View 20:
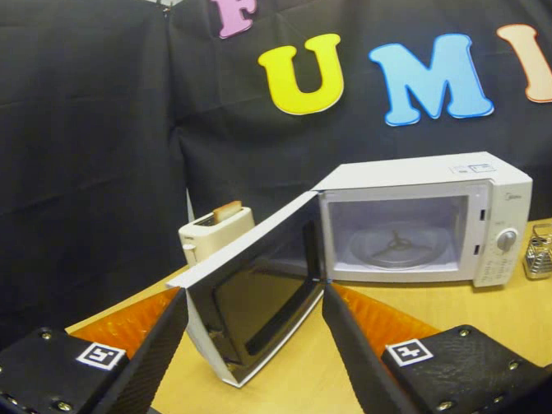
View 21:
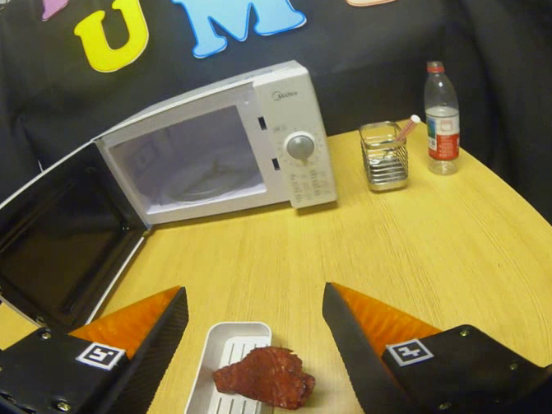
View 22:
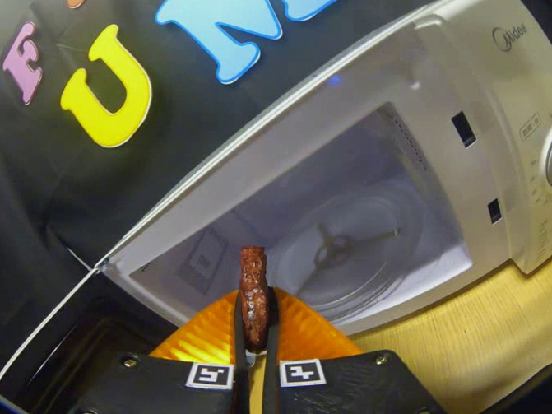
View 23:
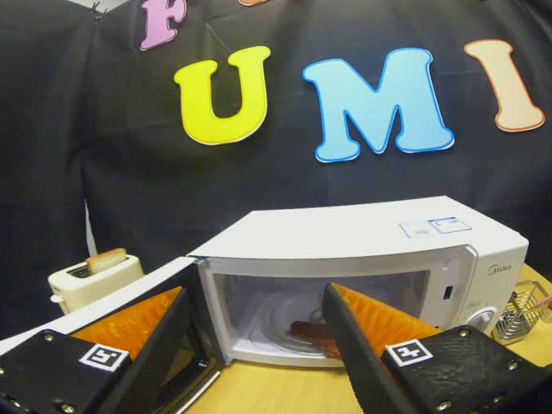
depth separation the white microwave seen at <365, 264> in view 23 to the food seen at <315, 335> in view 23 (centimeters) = 12.0
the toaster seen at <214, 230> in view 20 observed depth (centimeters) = 63.7
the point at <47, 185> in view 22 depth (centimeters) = 66.1
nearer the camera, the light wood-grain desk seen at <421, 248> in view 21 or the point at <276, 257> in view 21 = light wood-grain desk seen at <421, 248> in view 21
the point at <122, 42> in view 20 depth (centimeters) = 78.5
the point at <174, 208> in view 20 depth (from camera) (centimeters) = 108.6
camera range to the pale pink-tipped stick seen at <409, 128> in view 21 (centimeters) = 33.6
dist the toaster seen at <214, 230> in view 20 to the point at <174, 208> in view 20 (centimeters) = 53.1
